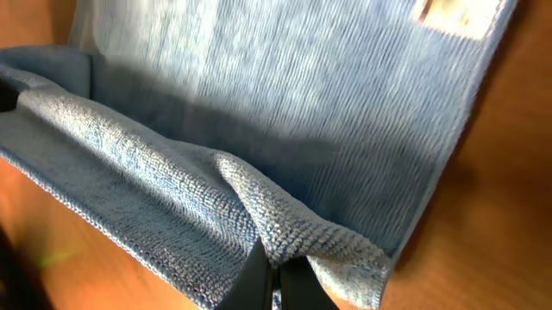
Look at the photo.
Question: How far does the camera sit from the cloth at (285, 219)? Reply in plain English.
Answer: The scene depth at the cloth at (285, 219) is 8.8 centimeters.

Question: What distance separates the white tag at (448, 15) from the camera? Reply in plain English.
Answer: The white tag at (448, 15) is at a depth of 11.4 centimeters.

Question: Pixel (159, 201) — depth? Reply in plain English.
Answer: From the viewpoint of this photo, pixel (159, 201) is 14.9 centimeters away.

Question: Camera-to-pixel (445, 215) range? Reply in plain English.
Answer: Pixel (445, 215) has a depth from the camera of 11.9 centimeters.

